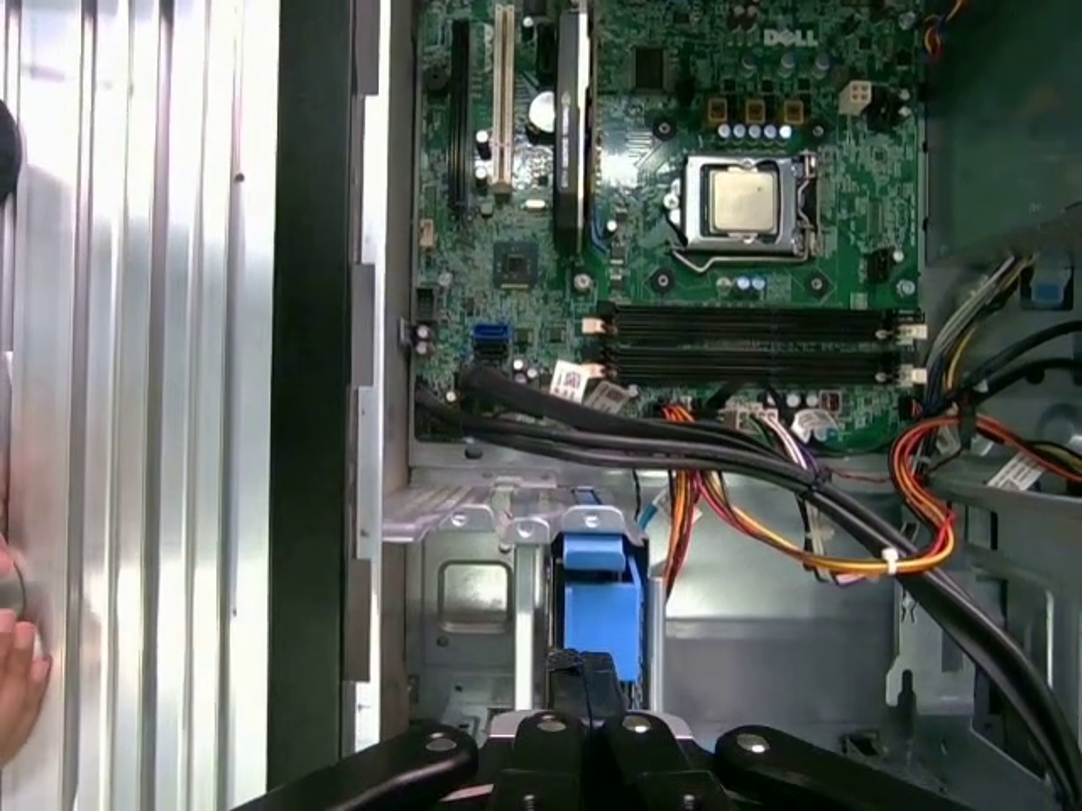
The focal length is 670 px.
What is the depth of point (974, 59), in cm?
29.8
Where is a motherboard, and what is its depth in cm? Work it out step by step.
Position in the image: (670, 186)
Endpoints: (416, 224), (920, 224)
Apparent size = 920 − 416 = 504 px
Physical size ≈ 24.7 cm
Depth = focal length × physical size / apparent size = 670 × 24.7 / 504 = 32.8 cm
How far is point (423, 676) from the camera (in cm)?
33.5
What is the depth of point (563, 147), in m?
0.256
